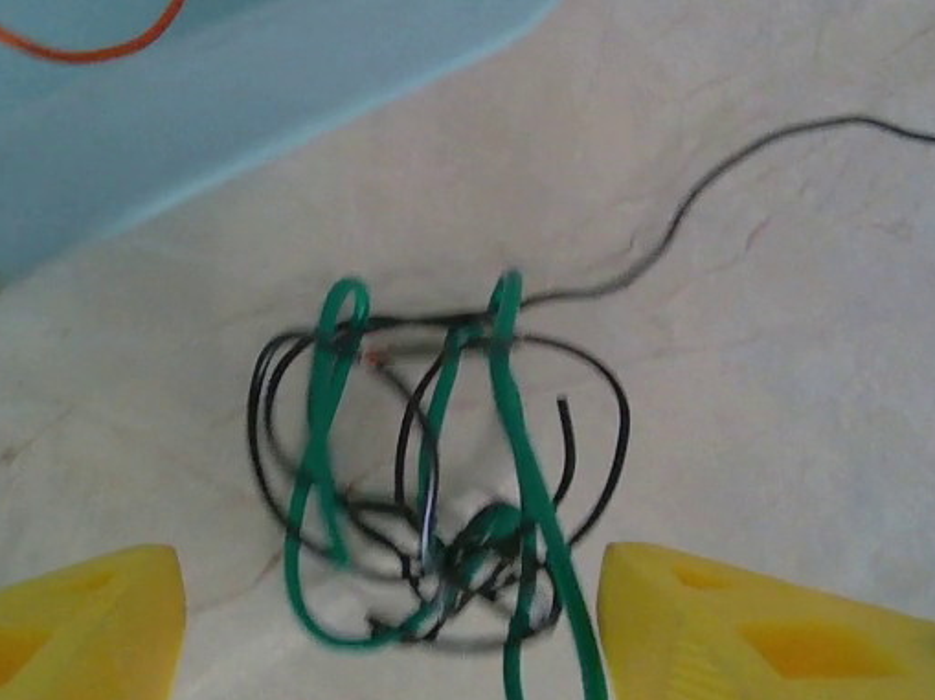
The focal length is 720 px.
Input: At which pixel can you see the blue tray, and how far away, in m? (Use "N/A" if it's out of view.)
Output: (267, 68), 0.056 meters
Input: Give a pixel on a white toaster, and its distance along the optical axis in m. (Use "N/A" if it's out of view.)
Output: N/A
